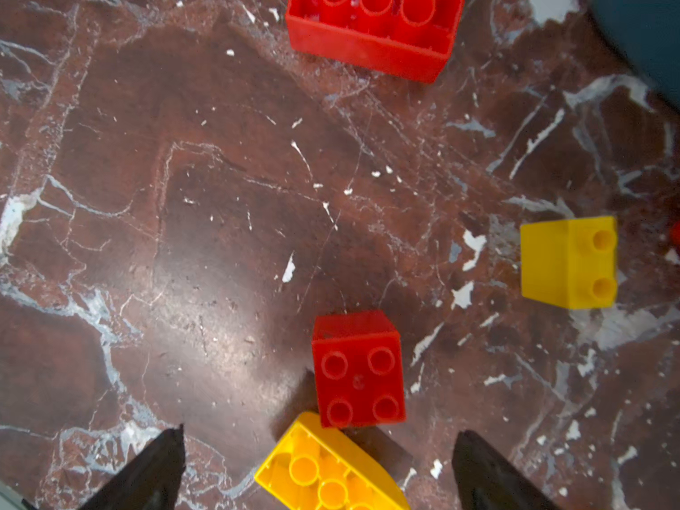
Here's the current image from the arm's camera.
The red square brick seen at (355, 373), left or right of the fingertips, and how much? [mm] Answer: 14 mm right
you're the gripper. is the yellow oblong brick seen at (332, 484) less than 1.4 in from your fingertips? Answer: no
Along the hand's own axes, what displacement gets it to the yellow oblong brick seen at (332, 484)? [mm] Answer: 7 mm right / 50 mm down / 17 mm forward
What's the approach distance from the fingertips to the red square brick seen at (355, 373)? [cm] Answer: 2.0 cm
